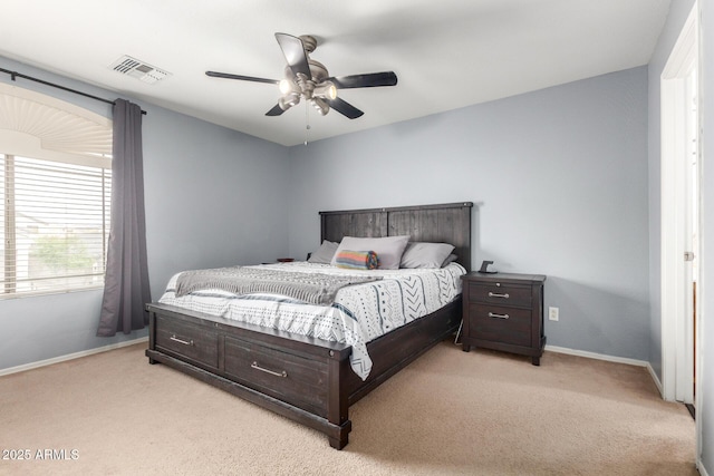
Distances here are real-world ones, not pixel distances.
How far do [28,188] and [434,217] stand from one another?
12.4ft

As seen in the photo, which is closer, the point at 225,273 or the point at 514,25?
the point at 514,25

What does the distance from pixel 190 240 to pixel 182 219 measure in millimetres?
260

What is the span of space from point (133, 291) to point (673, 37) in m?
4.64

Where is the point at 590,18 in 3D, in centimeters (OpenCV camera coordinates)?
(153, -144, 221)

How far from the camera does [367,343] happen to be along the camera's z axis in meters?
2.09

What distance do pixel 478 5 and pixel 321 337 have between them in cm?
221

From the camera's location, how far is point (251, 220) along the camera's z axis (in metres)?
4.65

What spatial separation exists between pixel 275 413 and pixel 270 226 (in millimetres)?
3231

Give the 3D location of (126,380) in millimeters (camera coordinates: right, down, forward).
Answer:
(-1722, 1067, 2521)

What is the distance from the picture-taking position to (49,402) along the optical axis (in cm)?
219

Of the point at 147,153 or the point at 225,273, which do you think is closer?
the point at 225,273

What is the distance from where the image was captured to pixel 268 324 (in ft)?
7.04

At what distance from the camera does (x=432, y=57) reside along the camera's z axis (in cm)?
267

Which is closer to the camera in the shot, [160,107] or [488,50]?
[488,50]

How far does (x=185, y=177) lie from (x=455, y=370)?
348 centimetres

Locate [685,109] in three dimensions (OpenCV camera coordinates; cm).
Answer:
(211, -82, 217)

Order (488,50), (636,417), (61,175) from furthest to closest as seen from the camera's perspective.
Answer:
1. (61,175)
2. (488,50)
3. (636,417)

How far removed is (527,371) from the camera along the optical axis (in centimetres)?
266

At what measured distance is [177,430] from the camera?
1866 millimetres

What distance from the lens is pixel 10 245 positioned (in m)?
2.74

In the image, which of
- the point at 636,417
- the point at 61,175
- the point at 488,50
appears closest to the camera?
the point at 636,417

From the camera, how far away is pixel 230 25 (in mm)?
2262
